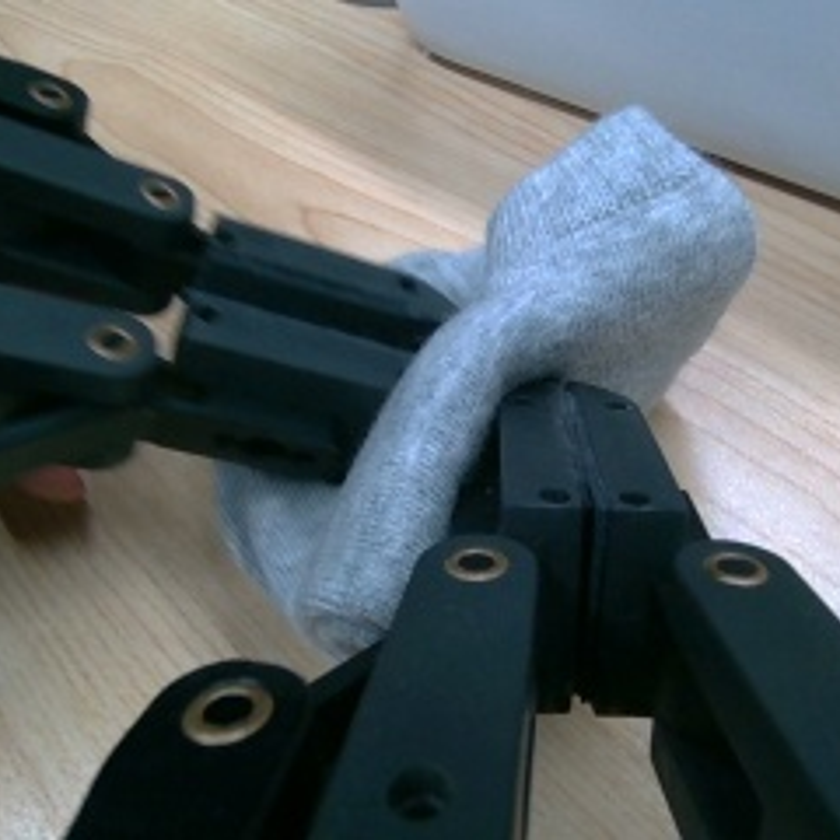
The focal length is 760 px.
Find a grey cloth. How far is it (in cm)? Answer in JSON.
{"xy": [600, 278], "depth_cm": 9.0}
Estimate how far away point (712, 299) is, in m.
0.098
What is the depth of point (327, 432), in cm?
9.4
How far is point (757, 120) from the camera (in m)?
0.161
